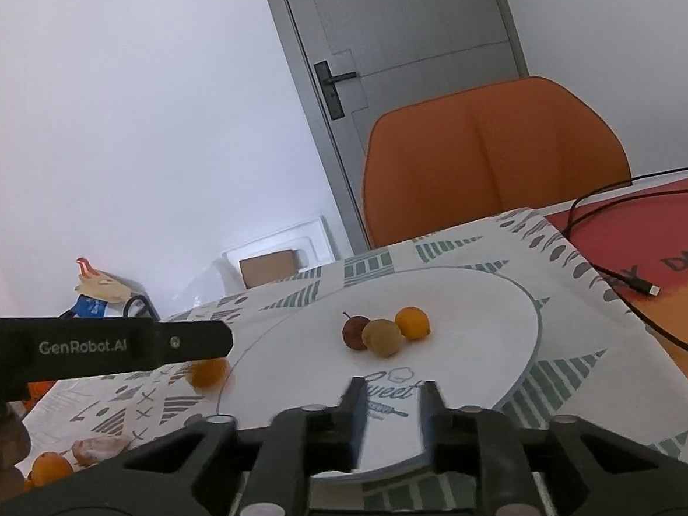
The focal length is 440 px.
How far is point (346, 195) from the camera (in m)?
1.723
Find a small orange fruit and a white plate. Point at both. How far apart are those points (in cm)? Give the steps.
Small orange fruit: pixel (413, 322), depth ≈ 31.3 cm
White plate: pixel (484, 340), depth ≈ 27.2 cm
Difference across the image ≈ 4.5 cm
Depth difference = 31.3 − 27.2 = 4.1 cm
Distance = √(difference across the image² + depth difference²) = √(4.5² + 4.1²) = 6.1 cm
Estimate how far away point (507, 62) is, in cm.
154.0
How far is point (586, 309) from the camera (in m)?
0.280
